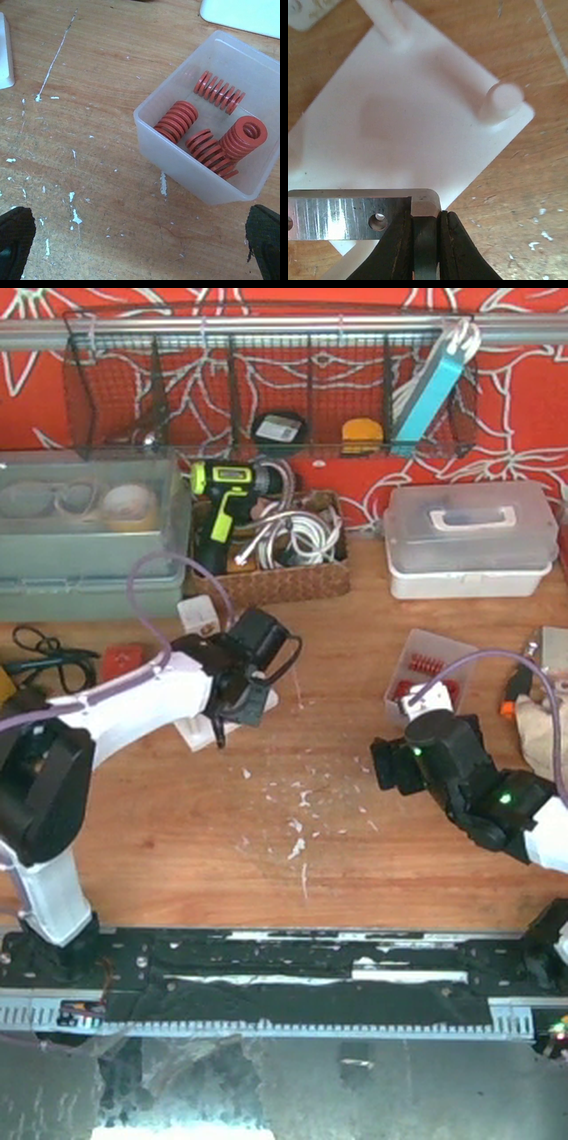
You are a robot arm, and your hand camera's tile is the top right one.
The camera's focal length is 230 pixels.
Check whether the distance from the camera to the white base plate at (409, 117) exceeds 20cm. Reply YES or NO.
NO
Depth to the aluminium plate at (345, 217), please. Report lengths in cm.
About 10.0cm from the camera.
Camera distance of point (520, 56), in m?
Around 0.153m.
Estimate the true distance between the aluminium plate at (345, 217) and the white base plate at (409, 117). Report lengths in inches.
Just about 3.0in.
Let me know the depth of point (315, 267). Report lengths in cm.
It's 17.8cm away.
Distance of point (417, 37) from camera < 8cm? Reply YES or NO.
NO
